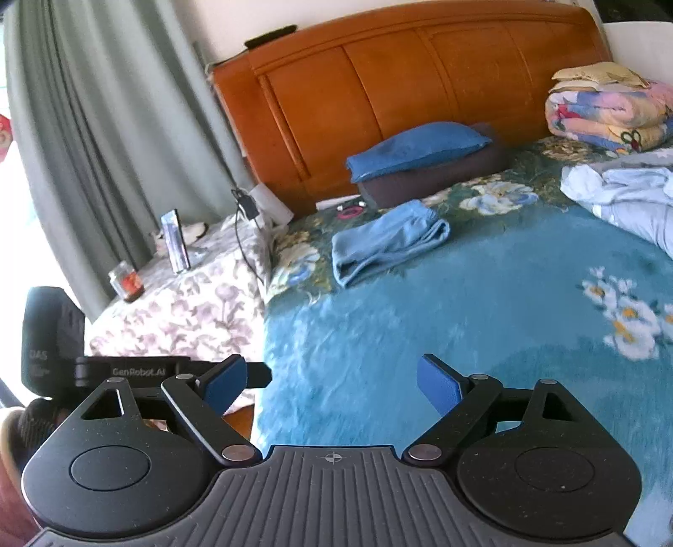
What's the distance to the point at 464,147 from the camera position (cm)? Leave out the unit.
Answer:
74
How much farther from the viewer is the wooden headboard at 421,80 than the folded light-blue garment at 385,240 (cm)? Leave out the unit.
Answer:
24
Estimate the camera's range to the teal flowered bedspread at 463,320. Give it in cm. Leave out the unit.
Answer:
39
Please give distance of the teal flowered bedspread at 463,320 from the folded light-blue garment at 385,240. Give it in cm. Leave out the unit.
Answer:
25
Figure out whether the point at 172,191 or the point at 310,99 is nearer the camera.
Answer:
point at 310,99
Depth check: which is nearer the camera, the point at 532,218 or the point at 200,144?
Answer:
point at 532,218
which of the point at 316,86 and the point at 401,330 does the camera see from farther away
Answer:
point at 316,86
